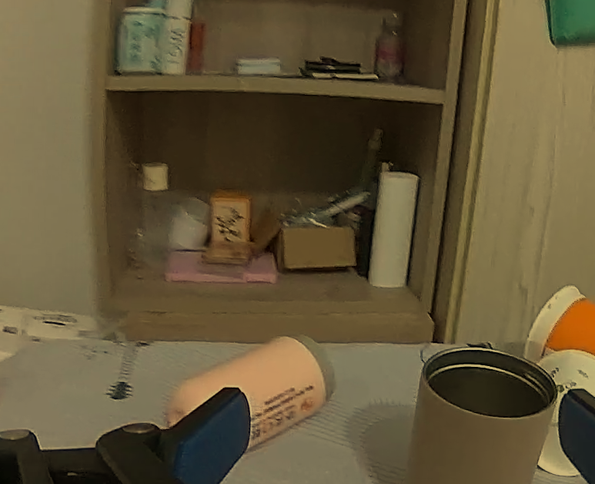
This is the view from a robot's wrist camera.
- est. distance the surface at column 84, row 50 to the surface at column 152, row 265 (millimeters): 450
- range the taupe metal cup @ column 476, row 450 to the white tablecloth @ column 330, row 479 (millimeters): 126
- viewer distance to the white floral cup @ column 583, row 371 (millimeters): 378
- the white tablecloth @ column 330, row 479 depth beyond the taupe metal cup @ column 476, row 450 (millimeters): 91
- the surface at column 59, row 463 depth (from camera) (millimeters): 89
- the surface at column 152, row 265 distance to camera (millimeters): 922
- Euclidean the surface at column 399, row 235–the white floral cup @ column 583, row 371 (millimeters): 513
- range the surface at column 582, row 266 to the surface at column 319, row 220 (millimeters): 435
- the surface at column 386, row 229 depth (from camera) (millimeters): 874
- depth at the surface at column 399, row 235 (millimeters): 877
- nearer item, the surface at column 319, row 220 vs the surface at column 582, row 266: surface at column 582, row 266
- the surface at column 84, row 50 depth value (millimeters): 1016
